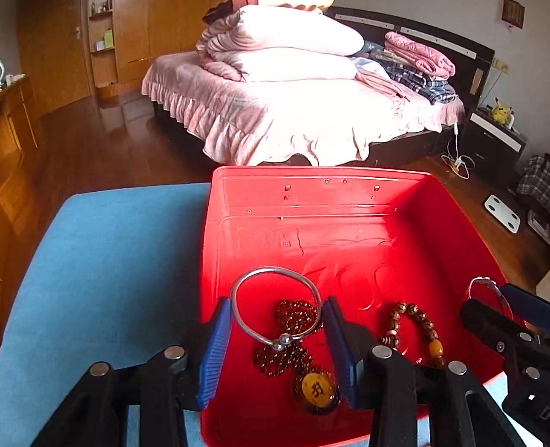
<question>Quick one: the surface at <159, 78> or the surface at <265, 252>, which is farther out from the camera? Use a full sentence.</question>
<answer>Looking at the surface at <265, 252> and the surface at <159, 78>, the one further back is the surface at <159, 78>.</answer>
<question>Could you tell me how far apart the surface at <446, 122> and the surface at <376, 102> really are in millimetres? Use a full sentence.</question>
<answer>The Euclidean distance from the surface at <446, 122> to the surface at <376, 102> measures 934 millimetres.</answer>
<question>Quick one: depth of the surface at <446, 122> in millimetres? Use a full sentence.</question>
<answer>Seen from the camera, the surface at <446, 122> lies at a depth of 1470 millimetres.</answer>
<question>What distance separates the surface at <376, 102> from the camera in millimetres? Use a full sentence.</question>
<answer>The distance between the lens and the surface at <376, 102> is 990 millimetres.</answer>
<question>Order the surface at <105, 367> and the surface at <140, 163> by distance to the camera: which is closest? Use a full sentence.</question>
<answer>Checking the surface at <105, 367> against the surface at <140, 163>, the one with less depth is the surface at <105, 367>.</answer>
<question>From where this photo was taken, how far away is the surface at <284, 425> in millimetres? Answer in a sentence.</question>
<answer>The distance from the camera to the surface at <284, 425> comes out to 140 millimetres.</answer>
